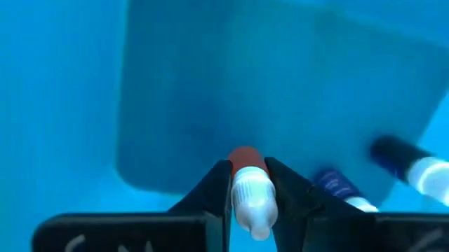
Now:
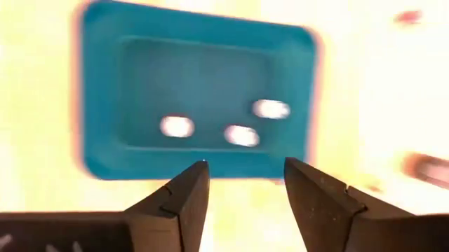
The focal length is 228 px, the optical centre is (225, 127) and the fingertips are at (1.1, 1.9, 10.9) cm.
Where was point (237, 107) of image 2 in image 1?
[350, 143]
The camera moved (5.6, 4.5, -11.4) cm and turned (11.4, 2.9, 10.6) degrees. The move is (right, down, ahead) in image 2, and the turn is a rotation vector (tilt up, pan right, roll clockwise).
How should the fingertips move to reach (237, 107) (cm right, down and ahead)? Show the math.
Match in image 1: (350, 143)
Lens distortion: small
With the camera's turn undone = (350, 143) rotated by (-11.4, -2.9, -10.6) degrees = (343, 166)
Parallax in x = 343 - 237 = 106 px
Pixels from centre = 343 - 225 = 118 px
Depth = (focal length * move right - pixels from centre * move ahead) / parallax = (228 * 5.6 - 118 * (-11.4)) / 106 = (1276.8 - (-1345.2)) / 106 = 2622 / 106 = 24.7 cm
Right of the camera = (x - centre x) * depth / focal length = (237 - 225) * 24.7 / 228 = 1.3 cm
Down from the camera = (y - centre y) * depth / focal length = (107 - 127) * 24.7 / 228 = -2.2 cm
From the fingertips = (right, down, depth) - fingertips = (1.3, -2.2, 24.7) - (1.1, 1.9, 10.9) = (0.2, -4.1, 13.8) cm
Between the fingers? no
